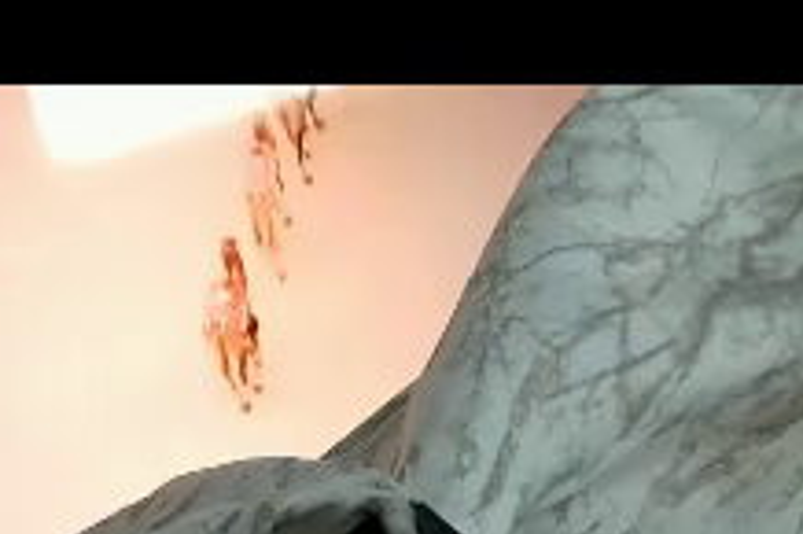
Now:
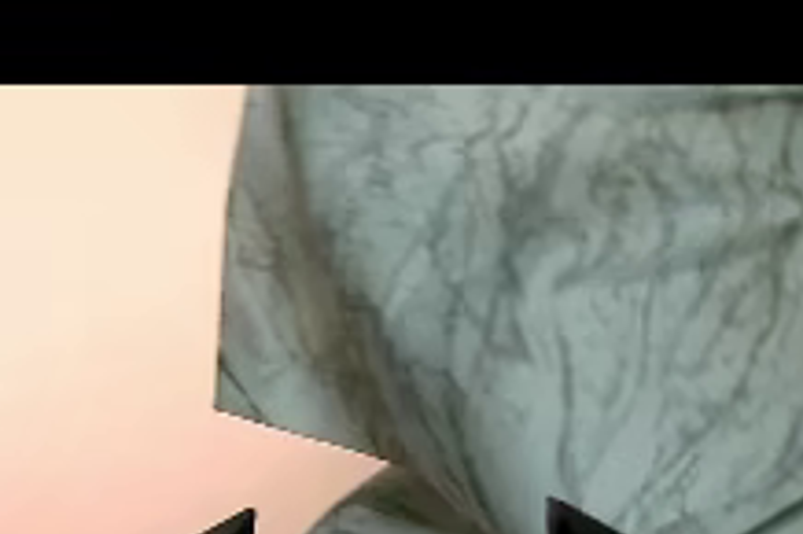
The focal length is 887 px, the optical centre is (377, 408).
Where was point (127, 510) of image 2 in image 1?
out of view
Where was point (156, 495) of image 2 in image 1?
out of view
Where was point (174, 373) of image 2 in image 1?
out of view
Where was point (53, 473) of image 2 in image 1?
out of view
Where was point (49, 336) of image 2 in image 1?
out of view
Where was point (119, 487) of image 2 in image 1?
out of view
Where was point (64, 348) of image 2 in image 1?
out of view
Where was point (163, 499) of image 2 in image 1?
out of view
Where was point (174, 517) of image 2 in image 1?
out of view
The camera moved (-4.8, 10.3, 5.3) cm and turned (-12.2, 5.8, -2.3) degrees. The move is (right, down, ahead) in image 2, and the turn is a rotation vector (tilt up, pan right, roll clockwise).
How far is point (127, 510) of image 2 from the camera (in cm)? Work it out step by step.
Same point in image 1: out of view, so can't triangulate
Depth by eye ~ 30.6 cm
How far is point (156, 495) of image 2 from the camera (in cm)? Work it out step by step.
Same point in image 1: out of view, so can't triangulate
Depth by eye ~ 30.9 cm
